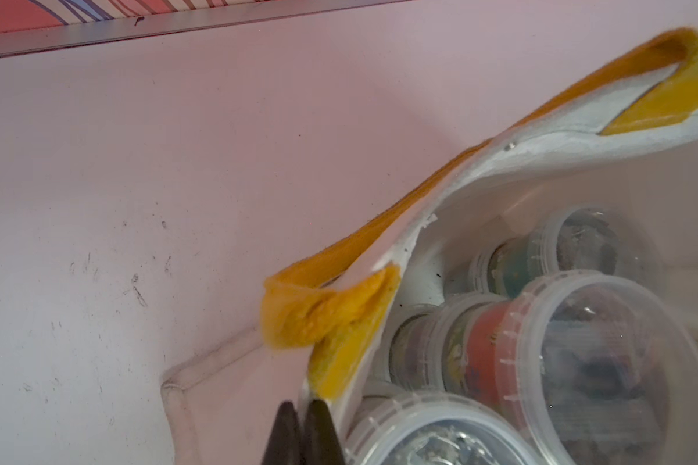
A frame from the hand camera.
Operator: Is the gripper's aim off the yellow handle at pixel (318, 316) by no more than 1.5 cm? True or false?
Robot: False.
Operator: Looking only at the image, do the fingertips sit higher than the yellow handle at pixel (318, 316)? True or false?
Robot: False.
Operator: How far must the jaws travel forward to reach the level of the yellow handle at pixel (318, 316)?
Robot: 0.9 cm.
